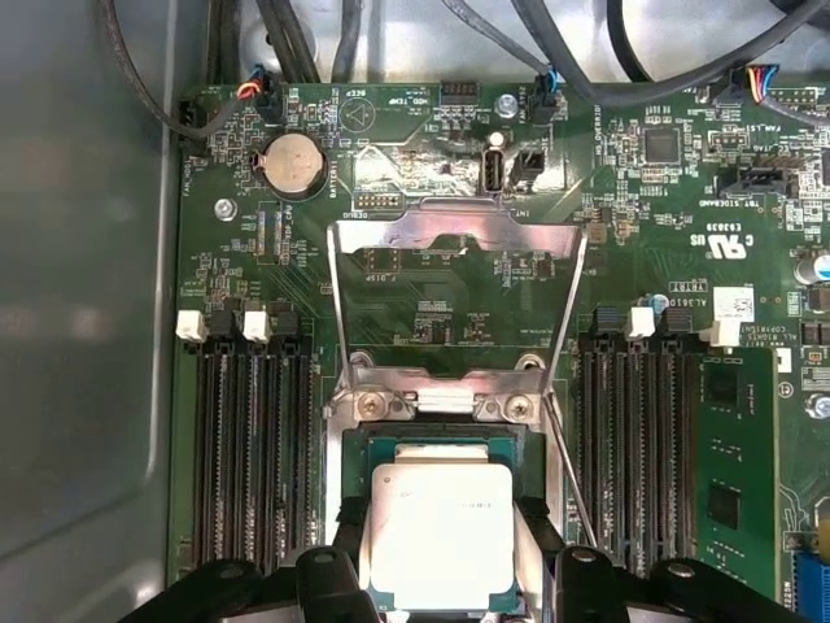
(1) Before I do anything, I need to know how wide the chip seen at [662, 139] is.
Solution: Maybe 1.1 cm.
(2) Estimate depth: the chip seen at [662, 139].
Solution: 17.1 cm, roughly.
